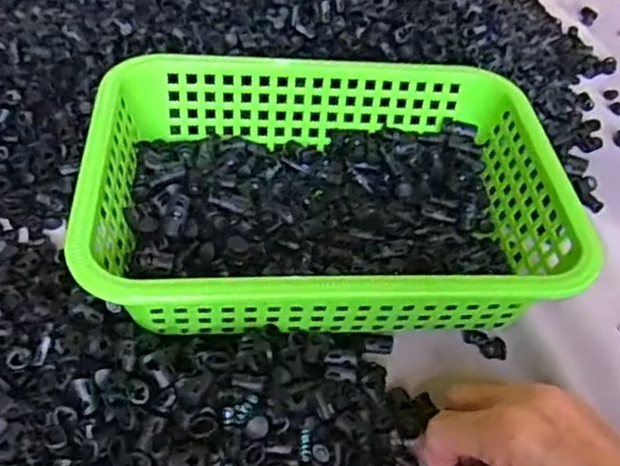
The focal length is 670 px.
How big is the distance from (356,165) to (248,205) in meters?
0.106

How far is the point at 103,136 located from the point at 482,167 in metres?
0.274

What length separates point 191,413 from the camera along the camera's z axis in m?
0.339

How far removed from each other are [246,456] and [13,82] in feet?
1.257

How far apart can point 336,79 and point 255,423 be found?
0.270 m

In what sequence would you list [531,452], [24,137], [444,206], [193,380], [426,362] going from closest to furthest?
[531,452] → [193,380] → [426,362] → [444,206] → [24,137]

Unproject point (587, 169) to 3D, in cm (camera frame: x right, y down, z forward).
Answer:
(24.7, -5.6, 59.6)

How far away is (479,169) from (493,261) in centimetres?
8.9

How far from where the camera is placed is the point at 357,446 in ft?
1.165

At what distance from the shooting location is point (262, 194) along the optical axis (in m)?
0.467

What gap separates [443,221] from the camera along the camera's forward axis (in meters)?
0.480

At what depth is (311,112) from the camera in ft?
1.684

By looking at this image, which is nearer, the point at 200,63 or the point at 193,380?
the point at 193,380

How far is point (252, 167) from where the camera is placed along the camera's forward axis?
487 mm

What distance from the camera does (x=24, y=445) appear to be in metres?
0.337

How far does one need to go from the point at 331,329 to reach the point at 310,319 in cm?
1.9

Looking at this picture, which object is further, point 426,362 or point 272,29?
point 272,29

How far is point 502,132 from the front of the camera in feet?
1.638

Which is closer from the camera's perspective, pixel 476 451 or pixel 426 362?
pixel 476 451

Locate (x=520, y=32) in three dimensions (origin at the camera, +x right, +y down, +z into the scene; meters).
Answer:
(0.214, -0.204, 0.683)

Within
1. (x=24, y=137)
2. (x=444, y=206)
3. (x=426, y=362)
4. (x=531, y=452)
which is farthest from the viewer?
(x=24, y=137)

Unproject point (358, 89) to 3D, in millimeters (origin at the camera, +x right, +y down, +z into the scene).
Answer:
(36, -108, 506)

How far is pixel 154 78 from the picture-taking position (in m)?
0.485
